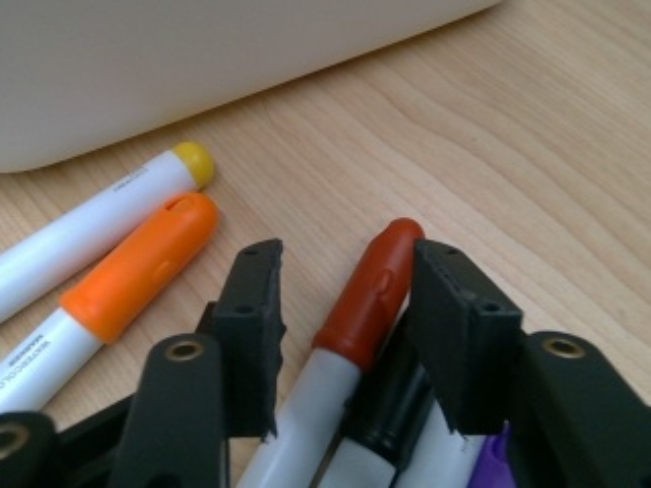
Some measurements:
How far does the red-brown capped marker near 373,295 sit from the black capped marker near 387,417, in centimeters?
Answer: 3.0 centimeters
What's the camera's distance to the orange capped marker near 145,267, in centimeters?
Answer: 11.3 centimeters
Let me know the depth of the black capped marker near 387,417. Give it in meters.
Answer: 0.104 meters
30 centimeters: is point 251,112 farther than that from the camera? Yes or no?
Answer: No
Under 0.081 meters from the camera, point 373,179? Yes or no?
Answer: No
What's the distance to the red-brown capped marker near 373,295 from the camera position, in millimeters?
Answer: 117 millimeters
